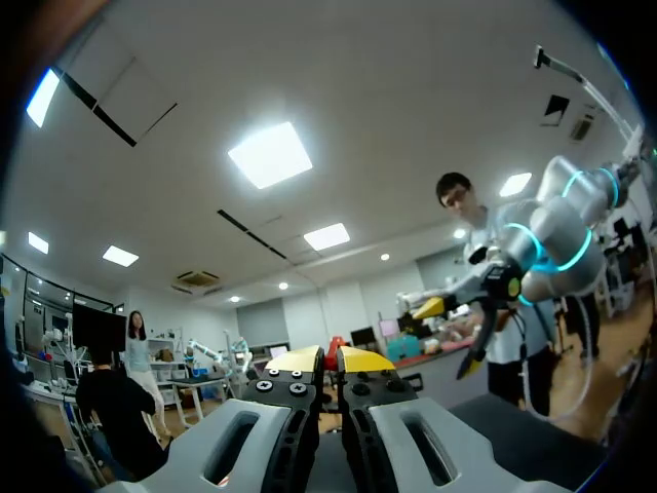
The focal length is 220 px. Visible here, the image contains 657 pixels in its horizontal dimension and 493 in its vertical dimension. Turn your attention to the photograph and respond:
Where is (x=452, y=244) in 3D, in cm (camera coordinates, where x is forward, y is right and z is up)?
(494.2, 301.2, 22.8)

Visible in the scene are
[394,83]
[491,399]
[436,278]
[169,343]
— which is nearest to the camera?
[491,399]

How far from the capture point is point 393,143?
191.9 centimetres

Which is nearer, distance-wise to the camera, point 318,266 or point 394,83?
point 394,83

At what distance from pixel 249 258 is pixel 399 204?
2.509 metres

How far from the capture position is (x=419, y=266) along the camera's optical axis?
16.211ft

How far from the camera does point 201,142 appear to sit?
1351 mm

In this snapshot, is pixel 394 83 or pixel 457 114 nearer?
pixel 394 83

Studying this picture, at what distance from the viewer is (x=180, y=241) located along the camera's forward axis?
244.6cm

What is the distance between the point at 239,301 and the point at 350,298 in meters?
2.781

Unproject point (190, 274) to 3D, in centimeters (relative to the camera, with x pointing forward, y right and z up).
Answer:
(336.6, -261.9, -38.1)

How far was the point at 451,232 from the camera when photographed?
4.284 meters

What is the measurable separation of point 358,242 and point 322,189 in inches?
68.19

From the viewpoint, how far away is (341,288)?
5143mm

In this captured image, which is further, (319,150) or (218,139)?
(319,150)

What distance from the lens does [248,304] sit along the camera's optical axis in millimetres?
5468

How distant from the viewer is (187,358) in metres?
2.113

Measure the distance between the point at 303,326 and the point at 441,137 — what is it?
186.53 inches

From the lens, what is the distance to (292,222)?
282.3cm

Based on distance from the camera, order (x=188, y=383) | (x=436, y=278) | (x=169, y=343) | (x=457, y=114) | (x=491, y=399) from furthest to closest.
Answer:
(x=436, y=278) → (x=169, y=343) → (x=188, y=383) → (x=457, y=114) → (x=491, y=399)

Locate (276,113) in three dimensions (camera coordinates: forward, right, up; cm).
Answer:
(136.9, -43.1, 107.0)

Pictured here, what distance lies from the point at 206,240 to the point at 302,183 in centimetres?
157.0

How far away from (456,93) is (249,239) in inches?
120.69
